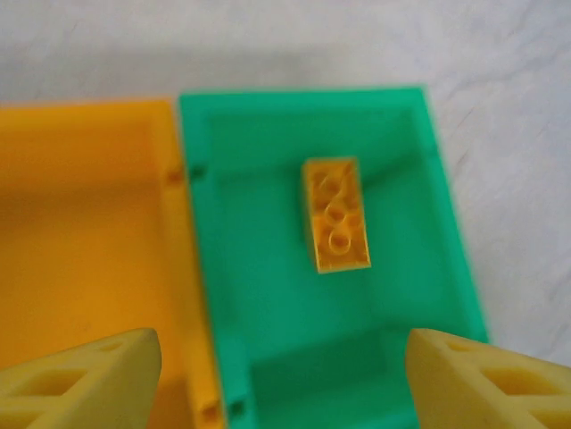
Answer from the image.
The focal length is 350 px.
Input: The orange bin at pixel column 89, row 206 sits toward which compass direction, east or west, if this photo was taken with the camera level and looking south? Return JSON.
Output: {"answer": "east"}
Input: Which half of the photo should I crop off to keep the part of the orange bin at pixel column 89, row 206, left or right? Return JSON.
Output: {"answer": "right"}
